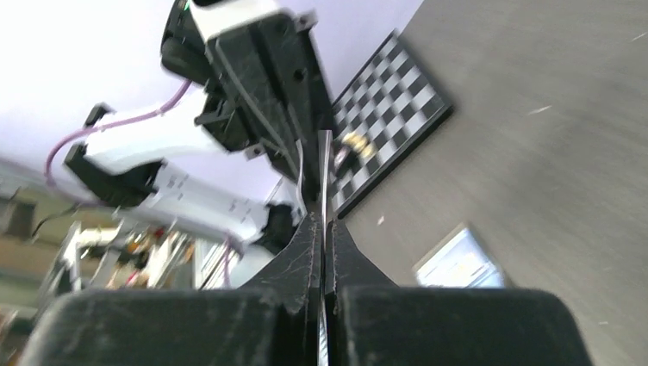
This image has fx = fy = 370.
pixel column 208, row 20 observed depth = 253 millimeters
3D dist pixel column 509, row 52 to pixel column 13, row 253 = 4296 millimeters
pixel column 514, row 267–pixel column 187, row 196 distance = 464 millimeters
range to pixel column 346, row 120 = 824 millimeters
pixel column 509, row 52 observed depth = 550 millimeters
pixel column 13, row 253 range from camera = 3419 millimeters
pixel column 514, row 267 observed depth = 427 millimeters
